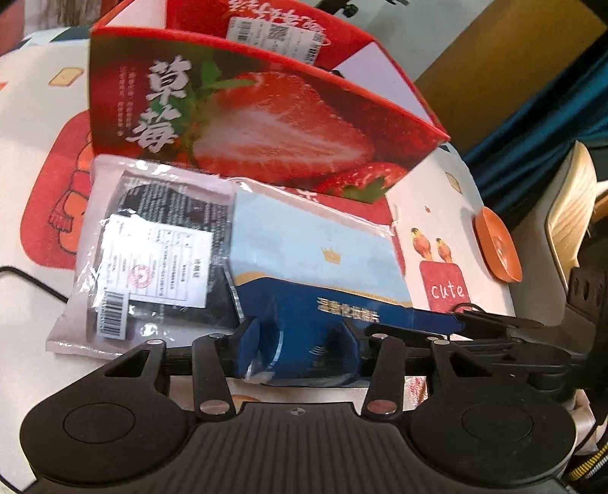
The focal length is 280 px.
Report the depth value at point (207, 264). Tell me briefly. Its depth is about 17.8 centimeters.
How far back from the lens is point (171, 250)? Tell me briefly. Its depth is about 16.9 centimeters.
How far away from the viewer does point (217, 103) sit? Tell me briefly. That's 17.5 centimeters.
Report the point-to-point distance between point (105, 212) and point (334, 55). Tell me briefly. 37.5 centimeters or so.
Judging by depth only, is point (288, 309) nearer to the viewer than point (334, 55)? yes
